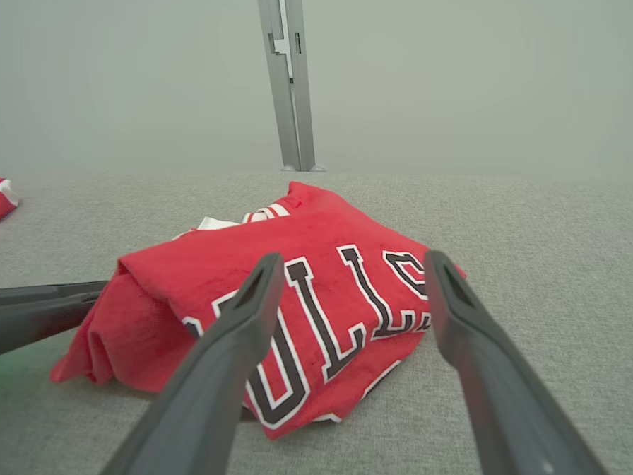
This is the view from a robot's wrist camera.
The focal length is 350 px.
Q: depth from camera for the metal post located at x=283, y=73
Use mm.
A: ~686 mm
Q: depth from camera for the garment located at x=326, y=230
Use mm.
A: ~194 mm
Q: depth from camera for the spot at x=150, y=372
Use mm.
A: ~179 mm
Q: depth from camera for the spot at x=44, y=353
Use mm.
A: ~230 mm
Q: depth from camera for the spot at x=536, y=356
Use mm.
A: ~194 mm
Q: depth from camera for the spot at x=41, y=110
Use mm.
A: ~828 mm
